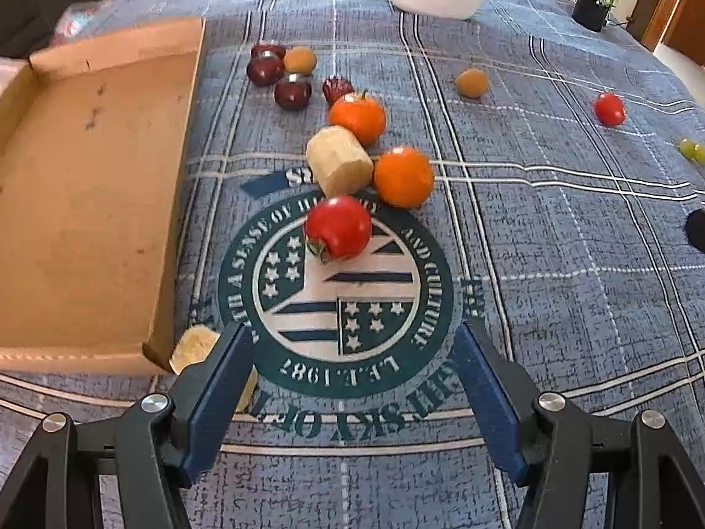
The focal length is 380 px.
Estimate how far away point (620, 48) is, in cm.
40.7
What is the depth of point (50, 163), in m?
0.209
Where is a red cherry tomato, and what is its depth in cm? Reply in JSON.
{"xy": [339, 224], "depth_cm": 17.5}
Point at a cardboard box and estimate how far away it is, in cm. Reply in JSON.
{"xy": [45, 266], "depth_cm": 16.5}
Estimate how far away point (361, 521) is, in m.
0.115
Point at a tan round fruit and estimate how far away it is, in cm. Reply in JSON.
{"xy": [473, 82], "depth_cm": 27.4}
